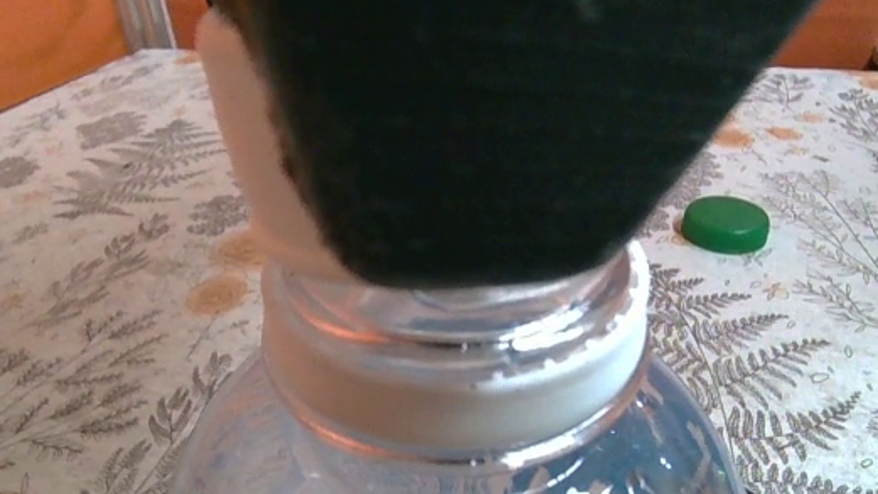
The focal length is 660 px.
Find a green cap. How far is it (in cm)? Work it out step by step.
Location: (732, 226)
Endpoints: (684, 216), (767, 233)
Apparent size = sqrt((767 - 684)**2 + (233 - 216)**2) = 85 px
Real size ~ 3.8 cm
Depth = focal length * real size / apparent size = 660 * 3.8 / 85 = 29.5 cm
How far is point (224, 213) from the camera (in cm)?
37.1
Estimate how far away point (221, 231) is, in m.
0.353
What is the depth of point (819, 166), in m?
0.388
